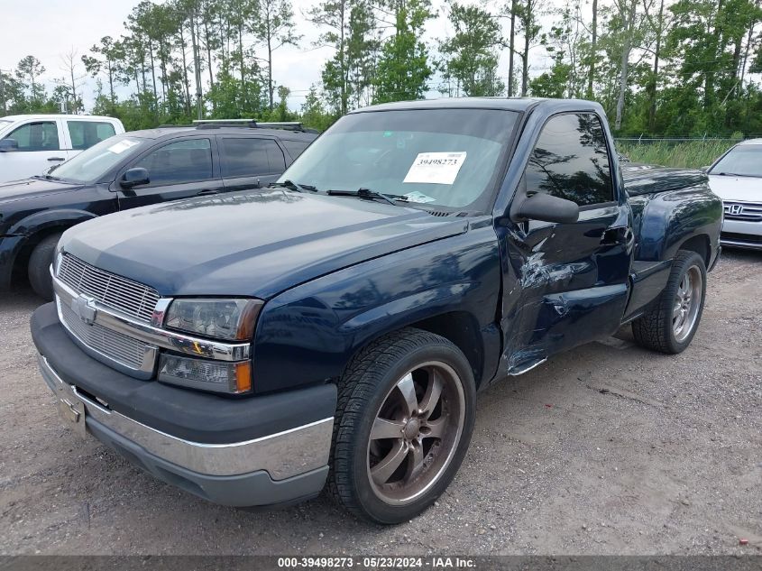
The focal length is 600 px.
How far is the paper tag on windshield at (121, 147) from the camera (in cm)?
682.4
